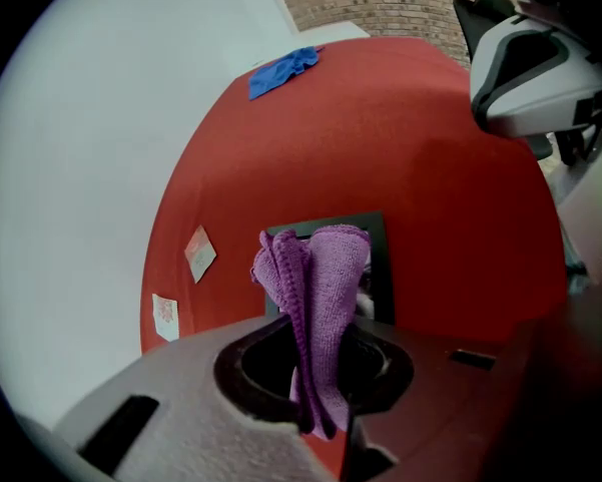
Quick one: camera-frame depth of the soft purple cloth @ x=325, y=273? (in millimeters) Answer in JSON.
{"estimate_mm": 85}

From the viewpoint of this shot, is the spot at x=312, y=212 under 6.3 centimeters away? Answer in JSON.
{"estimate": false}

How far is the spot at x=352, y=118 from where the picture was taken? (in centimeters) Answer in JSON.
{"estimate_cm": 17.0}

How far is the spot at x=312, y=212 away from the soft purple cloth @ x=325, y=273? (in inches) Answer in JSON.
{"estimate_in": 3.4}

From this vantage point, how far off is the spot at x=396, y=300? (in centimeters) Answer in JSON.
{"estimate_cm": 10.7}

